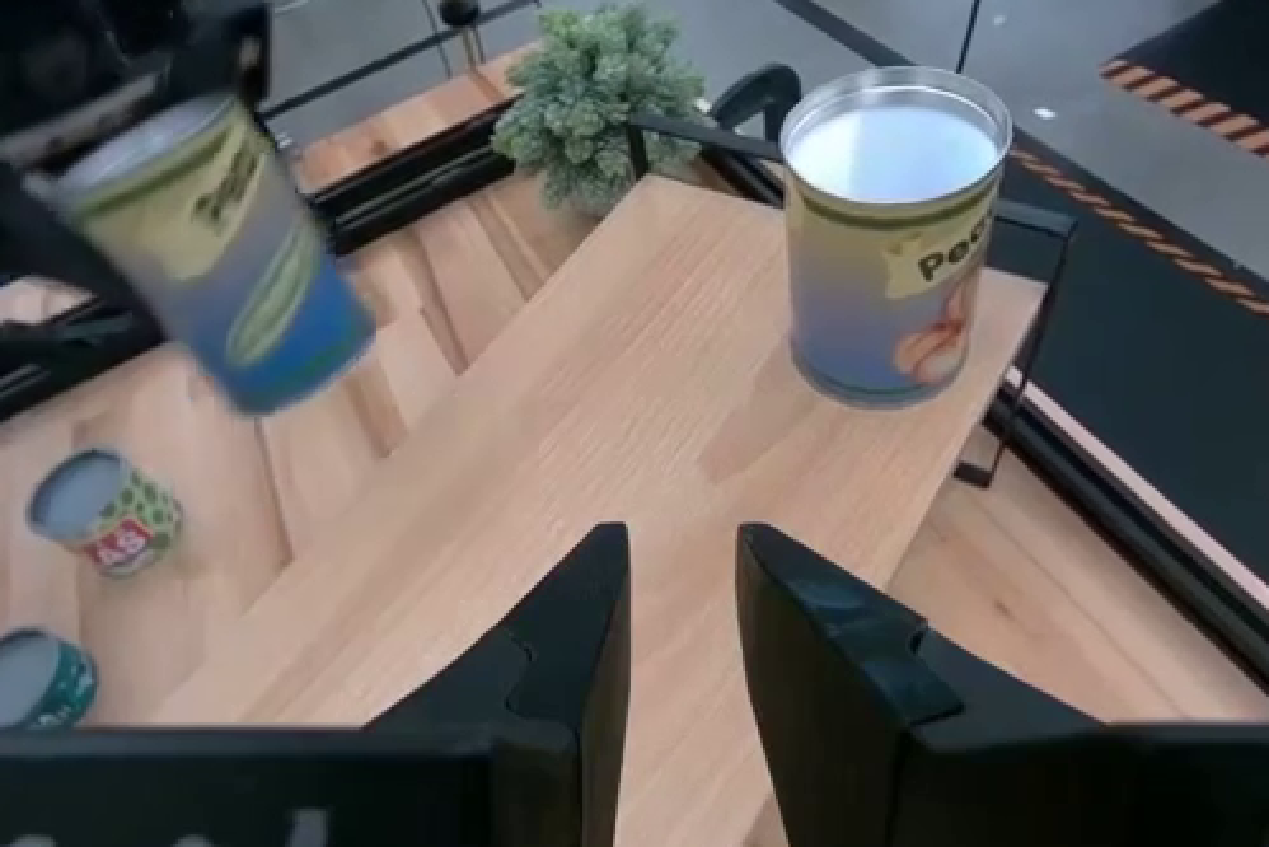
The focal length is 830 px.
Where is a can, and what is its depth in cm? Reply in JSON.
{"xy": [893, 138], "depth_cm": 25.2}
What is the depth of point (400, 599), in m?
0.30
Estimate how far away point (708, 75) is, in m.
2.22
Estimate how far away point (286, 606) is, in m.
0.31
